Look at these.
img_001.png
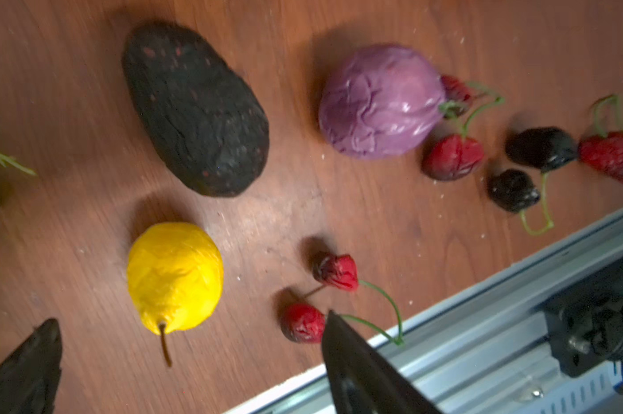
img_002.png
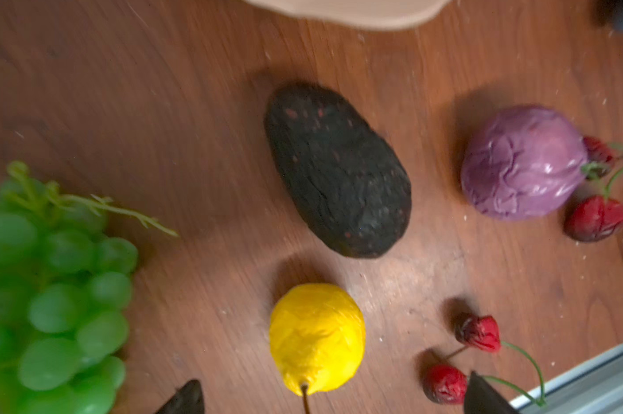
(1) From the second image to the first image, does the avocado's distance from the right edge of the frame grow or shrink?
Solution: grow
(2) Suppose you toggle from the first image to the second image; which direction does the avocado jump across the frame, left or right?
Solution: right
